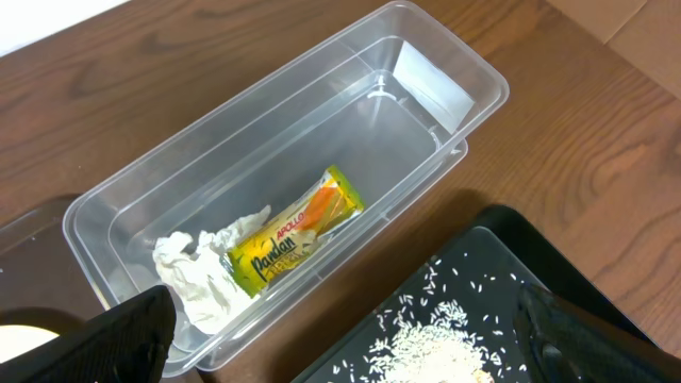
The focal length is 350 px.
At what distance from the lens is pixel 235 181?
340 millimetres

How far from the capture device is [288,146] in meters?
0.359

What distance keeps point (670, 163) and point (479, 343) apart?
0.307 m

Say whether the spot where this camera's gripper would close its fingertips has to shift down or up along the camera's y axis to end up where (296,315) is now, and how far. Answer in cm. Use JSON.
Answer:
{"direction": "down", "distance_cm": 7.3}

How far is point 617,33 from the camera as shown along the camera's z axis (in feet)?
1.399

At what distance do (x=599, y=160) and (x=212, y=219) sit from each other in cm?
41.4

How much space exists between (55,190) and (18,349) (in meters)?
0.142

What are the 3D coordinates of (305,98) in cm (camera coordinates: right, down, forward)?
(-2.9, -8.5, 31.9)

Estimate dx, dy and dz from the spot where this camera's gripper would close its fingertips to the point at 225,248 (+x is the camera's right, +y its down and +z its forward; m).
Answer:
(-0.092, 0.013, 0.189)

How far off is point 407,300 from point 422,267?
1.28 inches

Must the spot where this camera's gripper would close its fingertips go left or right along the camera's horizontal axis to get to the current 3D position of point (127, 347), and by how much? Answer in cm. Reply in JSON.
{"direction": "left", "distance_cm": 4.7}

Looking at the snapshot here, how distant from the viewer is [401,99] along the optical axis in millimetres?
382

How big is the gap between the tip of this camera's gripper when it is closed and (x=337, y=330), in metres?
0.218

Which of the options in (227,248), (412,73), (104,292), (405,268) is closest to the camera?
(104,292)

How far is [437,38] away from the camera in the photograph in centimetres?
29.9

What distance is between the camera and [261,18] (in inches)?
16.89

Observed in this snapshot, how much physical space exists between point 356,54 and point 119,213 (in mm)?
237

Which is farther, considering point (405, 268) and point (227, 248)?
point (405, 268)

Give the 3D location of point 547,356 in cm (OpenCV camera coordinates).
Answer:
(5.0, 4.0, 8.2)

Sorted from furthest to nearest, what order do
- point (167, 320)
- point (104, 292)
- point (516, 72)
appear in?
point (516, 72)
point (104, 292)
point (167, 320)

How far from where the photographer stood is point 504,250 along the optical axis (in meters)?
0.325

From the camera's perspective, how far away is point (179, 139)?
243mm

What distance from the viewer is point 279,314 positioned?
0.297 metres

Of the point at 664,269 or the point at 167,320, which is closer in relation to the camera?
the point at 167,320

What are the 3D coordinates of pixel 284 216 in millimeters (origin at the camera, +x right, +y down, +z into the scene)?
(-47, 24, 308)

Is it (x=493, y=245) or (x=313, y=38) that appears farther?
(x=313, y=38)

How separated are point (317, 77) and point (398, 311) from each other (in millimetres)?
217
